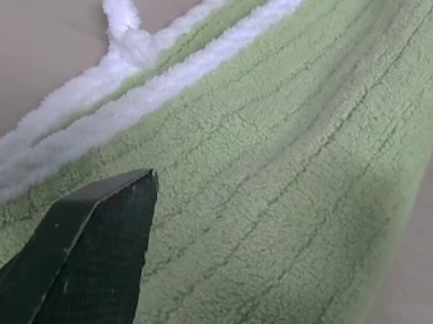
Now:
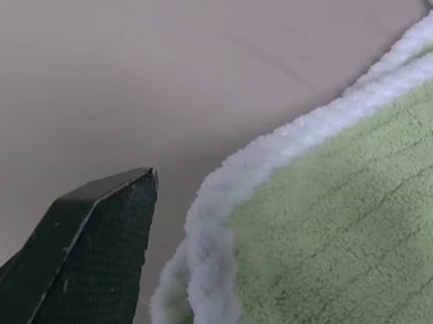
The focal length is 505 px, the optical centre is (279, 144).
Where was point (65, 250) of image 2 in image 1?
on the gripper
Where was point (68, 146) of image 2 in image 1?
out of view
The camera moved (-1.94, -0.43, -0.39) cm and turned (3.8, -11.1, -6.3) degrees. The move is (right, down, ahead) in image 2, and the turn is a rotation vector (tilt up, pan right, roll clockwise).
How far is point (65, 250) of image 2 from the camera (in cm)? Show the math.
Match in image 1: it moves with the camera, so can't triangulate
Depth ≈ 6.5 cm
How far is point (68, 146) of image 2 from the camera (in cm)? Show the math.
Match in image 1: out of view, so can't triangulate
Depth ≈ 15.6 cm
